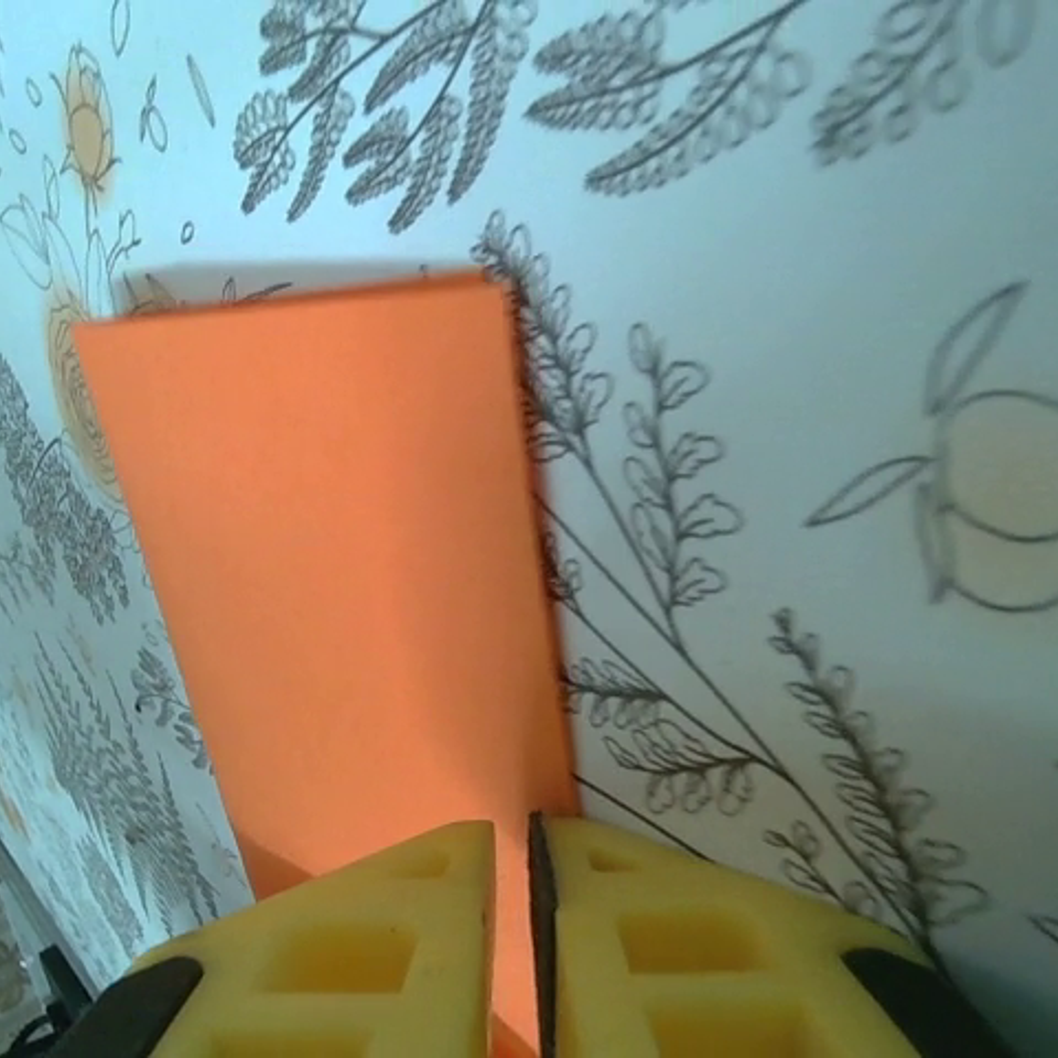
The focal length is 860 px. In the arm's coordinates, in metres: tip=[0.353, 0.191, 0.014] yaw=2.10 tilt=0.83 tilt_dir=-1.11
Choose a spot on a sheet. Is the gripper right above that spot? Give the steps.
Sheet: pixel (327, 574)
Spot straight below the gripper: (544, 839)
Gap right in the image ≈ -0.029 m
Gap up in the image ≈ 0.025 m
Image right, in the arm's axes = (cos(yaw), sin(yaw)) = (cos(2.10), sin(2.10)) = (-0.505, 0.863)
Image up, in the arm's axes = (-sin(yaw), cos(yaw)) = (-0.863, -0.505)
Move = gap right × image right + gap up × image up = -0.029 × (-0.505, 0.863) + 0.025 × (-0.863, -0.505) = (-0.007, -0.038) m
New position = tip + move = (0.353, 0.191) + (-0.007, -0.038) = (0.346, 0.153) m
Length of the move = √((-0.007)² + (-0.038)²) = 0.039 m
Lined up (within 0.02 m)? 0.039 ≥ 0.02, so no
